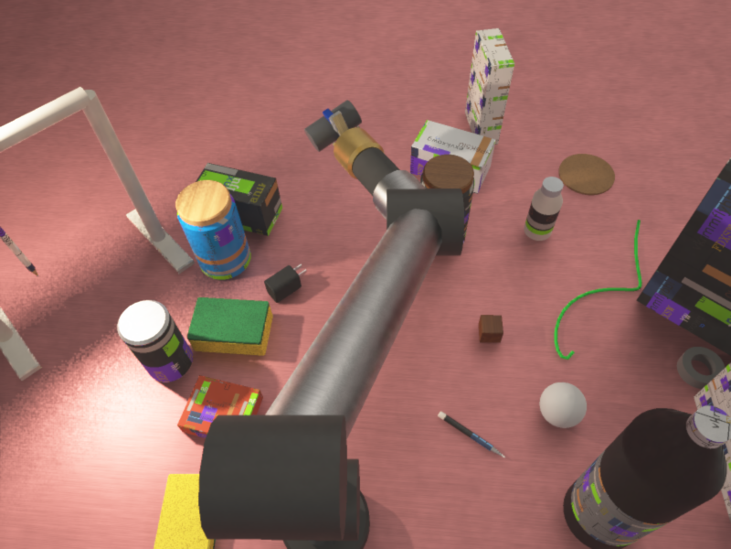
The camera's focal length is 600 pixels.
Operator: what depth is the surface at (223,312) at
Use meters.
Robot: 0.865
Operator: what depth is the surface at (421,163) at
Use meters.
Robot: 1.029
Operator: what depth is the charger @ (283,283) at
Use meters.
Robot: 0.896
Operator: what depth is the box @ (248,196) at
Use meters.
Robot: 0.942
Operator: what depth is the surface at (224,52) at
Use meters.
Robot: 1.271
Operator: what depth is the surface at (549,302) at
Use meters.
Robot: 0.906
